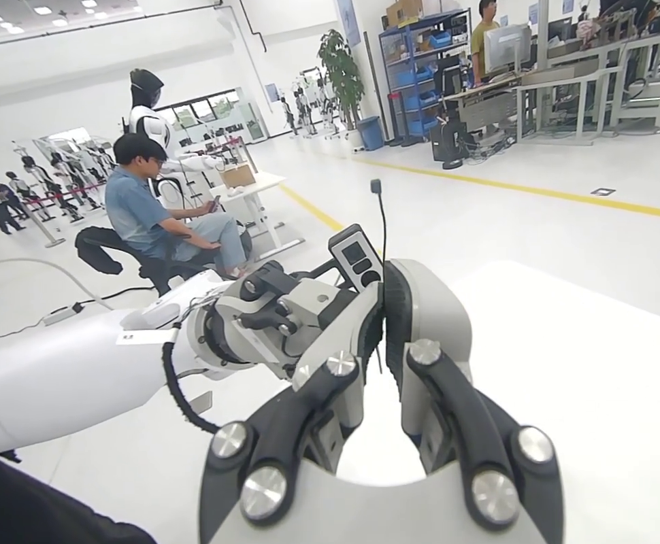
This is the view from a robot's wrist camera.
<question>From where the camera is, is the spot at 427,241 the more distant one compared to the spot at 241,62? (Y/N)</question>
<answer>N</answer>
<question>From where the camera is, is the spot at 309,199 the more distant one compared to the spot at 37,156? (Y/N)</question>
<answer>N</answer>
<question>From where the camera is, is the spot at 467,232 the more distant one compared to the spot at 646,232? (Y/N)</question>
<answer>Y</answer>
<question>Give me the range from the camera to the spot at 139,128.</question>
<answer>2.38 m</answer>
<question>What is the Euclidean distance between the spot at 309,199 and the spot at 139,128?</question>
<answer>2.14 m</answer>
